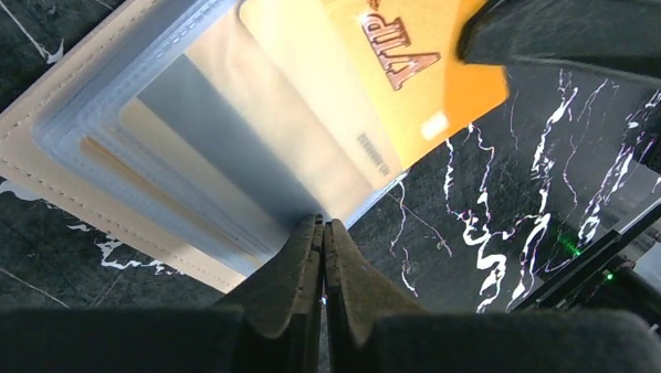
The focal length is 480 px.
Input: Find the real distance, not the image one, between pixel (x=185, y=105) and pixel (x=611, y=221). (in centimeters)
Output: 40 cm
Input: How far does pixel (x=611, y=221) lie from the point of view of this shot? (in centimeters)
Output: 40 cm
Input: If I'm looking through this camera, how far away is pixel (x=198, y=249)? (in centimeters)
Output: 15 cm
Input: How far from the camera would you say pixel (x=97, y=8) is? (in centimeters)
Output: 10 cm
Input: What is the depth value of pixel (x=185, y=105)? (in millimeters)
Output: 105 mm
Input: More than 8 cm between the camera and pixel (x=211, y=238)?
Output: yes
